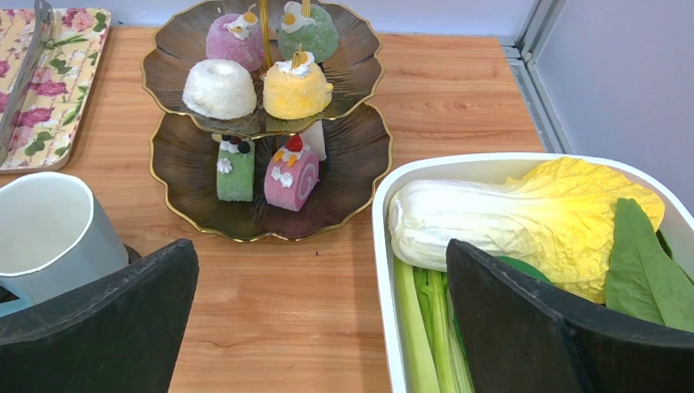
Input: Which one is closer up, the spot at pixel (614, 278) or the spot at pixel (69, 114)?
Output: the spot at pixel (614, 278)
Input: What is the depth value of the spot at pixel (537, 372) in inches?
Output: 3.5 in
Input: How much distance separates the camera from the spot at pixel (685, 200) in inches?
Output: 16.7 in
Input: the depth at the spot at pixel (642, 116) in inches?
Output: 18.7 in
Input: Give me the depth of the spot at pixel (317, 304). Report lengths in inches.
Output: 15.2 in
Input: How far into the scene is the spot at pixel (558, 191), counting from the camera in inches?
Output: 14.2 in
